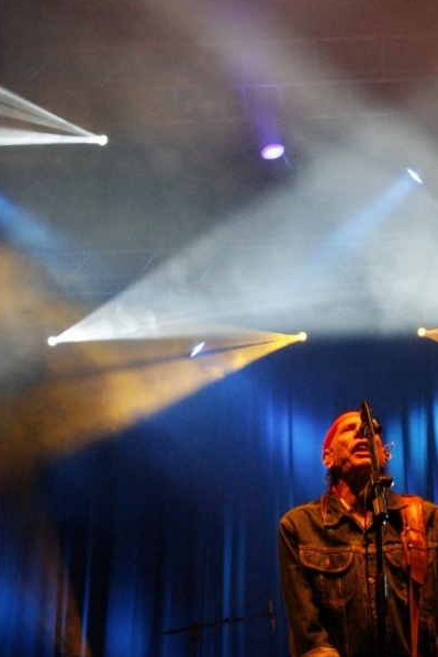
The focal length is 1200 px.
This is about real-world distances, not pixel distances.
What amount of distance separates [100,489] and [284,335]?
75.2 inches

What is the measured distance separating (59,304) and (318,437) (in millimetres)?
2337

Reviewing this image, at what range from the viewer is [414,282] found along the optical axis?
962 cm

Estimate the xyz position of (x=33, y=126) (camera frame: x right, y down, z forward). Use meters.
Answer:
(-1.26, -1.38, 8.29)

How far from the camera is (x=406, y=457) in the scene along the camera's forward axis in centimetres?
937

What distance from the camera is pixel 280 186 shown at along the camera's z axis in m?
8.79

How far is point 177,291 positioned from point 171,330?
0.32 metres

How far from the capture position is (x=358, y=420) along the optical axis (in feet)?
13.5

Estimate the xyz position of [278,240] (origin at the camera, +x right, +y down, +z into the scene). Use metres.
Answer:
(0.46, -0.69, 9.34)

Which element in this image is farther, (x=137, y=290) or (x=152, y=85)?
(x=137, y=290)

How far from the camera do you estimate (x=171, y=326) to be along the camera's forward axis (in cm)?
980

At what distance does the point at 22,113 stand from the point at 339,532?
5.07 meters

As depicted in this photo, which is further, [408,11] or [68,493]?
[68,493]

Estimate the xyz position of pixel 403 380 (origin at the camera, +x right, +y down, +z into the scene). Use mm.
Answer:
(1501, 424, 9672)

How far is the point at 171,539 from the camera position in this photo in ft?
30.4

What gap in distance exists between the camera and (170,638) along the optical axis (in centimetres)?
888

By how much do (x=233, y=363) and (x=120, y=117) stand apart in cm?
253

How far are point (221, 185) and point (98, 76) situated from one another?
138cm

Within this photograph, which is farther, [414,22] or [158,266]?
[158,266]

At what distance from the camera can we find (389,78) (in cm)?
768

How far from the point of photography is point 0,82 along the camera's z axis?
7.91 meters
